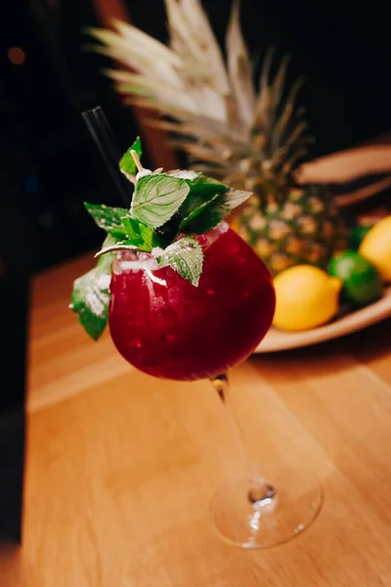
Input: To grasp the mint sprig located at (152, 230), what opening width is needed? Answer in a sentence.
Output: A gripper closing on the mint sprig located at (152, 230) needs an opening of about 90 mm.
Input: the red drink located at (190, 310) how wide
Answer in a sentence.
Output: The real width of the red drink located at (190, 310) is roughly 107 mm.
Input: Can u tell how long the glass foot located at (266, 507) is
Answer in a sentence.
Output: Measured along its longest side, the glass foot located at (266, 507) is about 80 mm.
